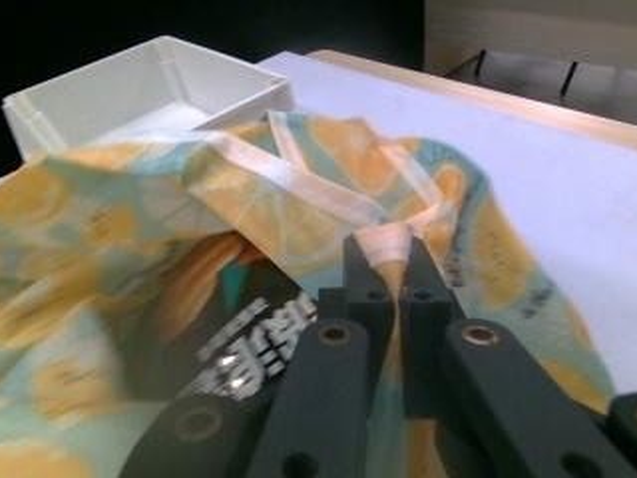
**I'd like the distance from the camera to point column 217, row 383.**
Approximately 16.0 centimeters.

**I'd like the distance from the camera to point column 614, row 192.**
Approximately 28.1 centimeters.

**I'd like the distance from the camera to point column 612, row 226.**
Approximately 26.1 centimeters.

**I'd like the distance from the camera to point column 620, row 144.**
Approximately 33.3 centimeters.

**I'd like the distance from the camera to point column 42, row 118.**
Approximately 49.5 centimeters.

